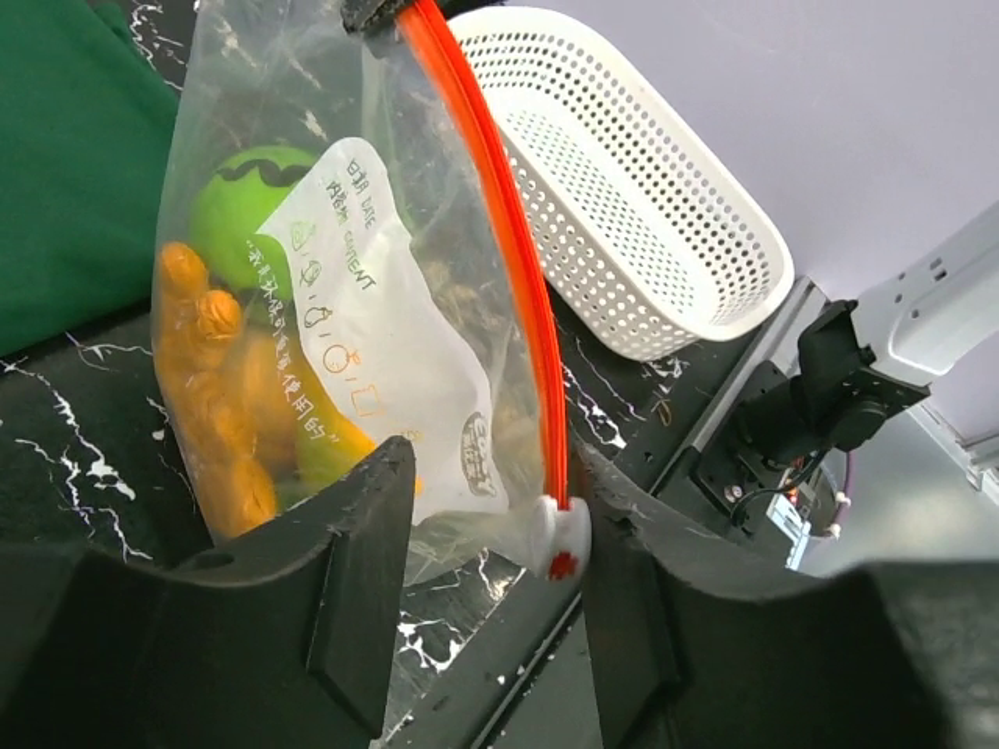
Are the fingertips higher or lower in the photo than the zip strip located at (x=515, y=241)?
lower
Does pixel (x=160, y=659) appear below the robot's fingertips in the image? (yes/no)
yes
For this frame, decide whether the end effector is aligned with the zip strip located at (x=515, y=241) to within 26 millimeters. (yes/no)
no
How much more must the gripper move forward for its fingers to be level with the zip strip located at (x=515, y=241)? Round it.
approx. 0.03 meters
